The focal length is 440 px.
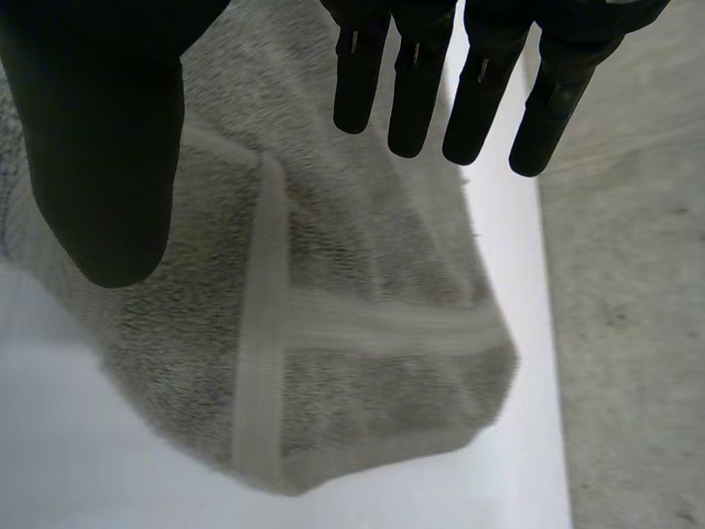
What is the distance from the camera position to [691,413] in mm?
438

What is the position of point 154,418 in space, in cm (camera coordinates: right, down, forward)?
(-7.4, 6.0, 16.5)

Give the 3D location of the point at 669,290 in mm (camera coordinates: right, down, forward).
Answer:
(353, 32, 473)

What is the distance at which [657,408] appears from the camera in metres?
0.458

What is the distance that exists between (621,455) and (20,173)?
22.60 inches

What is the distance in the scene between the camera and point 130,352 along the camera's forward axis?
0.535 ft

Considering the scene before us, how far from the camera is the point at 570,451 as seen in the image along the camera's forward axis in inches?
19.76

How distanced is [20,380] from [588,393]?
21.40 inches

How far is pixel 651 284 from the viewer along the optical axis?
48.5cm

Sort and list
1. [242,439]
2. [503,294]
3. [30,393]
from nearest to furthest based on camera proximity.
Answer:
1. [30,393]
2. [242,439]
3. [503,294]

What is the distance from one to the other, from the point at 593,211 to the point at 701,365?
20.7 centimetres

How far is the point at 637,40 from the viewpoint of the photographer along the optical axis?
0.555 metres

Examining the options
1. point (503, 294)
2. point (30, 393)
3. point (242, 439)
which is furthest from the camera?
point (503, 294)

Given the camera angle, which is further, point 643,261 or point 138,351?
point 643,261

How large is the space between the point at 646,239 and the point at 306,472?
481mm

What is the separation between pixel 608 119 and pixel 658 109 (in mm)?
53

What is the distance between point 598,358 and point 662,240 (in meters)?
0.152

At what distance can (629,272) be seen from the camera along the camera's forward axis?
19.80 inches

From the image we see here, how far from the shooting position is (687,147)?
19.31 inches

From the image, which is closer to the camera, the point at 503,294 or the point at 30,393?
the point at 30,393

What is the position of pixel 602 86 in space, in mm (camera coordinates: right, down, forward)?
(338, -232, 573)

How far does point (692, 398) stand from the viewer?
44.0 cm

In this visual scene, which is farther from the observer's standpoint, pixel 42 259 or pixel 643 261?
pixel 643 261
